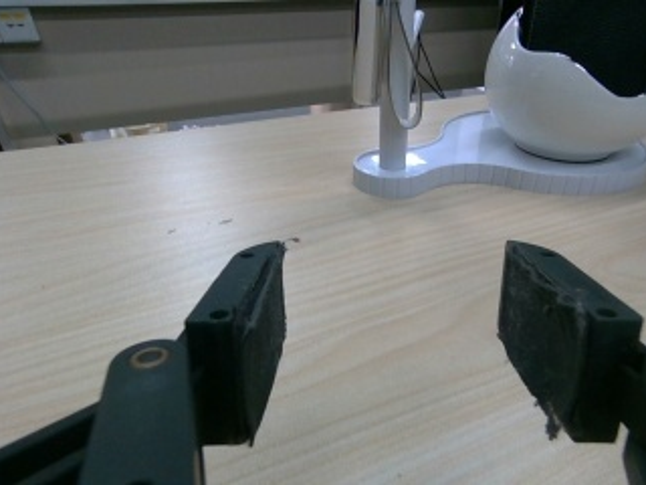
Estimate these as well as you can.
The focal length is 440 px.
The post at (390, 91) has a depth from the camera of 29 cm.
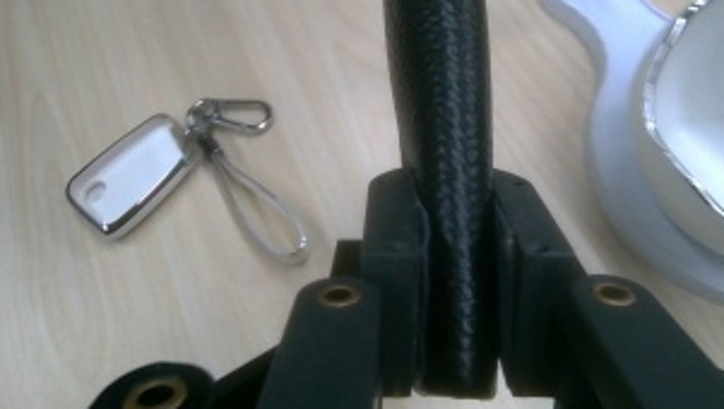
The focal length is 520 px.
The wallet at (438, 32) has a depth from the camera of 10 cm.
